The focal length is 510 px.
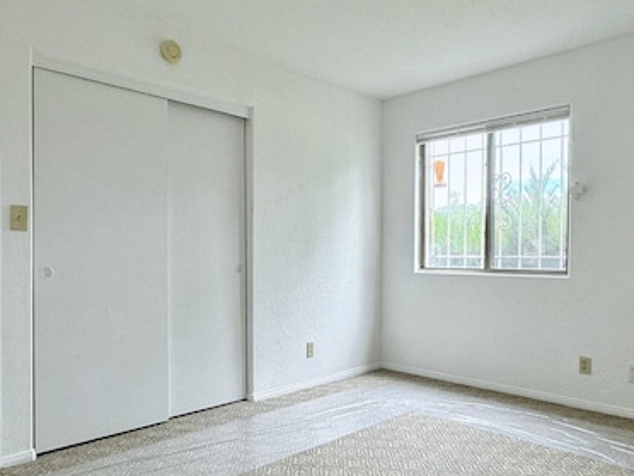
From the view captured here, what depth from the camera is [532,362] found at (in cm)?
386

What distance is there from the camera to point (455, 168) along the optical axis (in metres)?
4.45

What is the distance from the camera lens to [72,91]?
8.97ft

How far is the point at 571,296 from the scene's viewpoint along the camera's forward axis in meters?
3.69

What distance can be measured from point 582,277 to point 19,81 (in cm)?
365

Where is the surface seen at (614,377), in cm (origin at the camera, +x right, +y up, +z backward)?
(194, -93, -350)

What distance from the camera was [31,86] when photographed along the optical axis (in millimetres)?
2556

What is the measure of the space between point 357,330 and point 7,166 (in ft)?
10.0

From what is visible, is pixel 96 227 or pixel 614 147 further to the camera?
pixel 614 147

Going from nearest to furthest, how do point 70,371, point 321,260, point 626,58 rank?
1. point 70,371
2. point 626,58
3. point 321,260

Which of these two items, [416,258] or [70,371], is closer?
[70,371]

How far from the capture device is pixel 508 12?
124 inches

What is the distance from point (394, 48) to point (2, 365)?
308cm

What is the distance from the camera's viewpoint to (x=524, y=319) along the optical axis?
3905 millimetres

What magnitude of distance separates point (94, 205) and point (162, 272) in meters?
0.58

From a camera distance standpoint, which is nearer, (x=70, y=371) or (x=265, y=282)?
(x=70, y=371)

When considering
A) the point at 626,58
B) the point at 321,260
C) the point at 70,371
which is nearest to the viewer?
the point at 70,371

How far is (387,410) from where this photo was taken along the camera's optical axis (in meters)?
3.49

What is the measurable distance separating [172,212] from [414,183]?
2.24 metres

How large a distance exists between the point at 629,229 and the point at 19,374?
371 cm

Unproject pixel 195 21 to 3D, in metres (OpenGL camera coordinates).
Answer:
(-0.76, 1.32, -3.16)

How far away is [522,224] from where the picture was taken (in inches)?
159

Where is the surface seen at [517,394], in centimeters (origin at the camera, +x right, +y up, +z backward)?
(148, -118, -391)
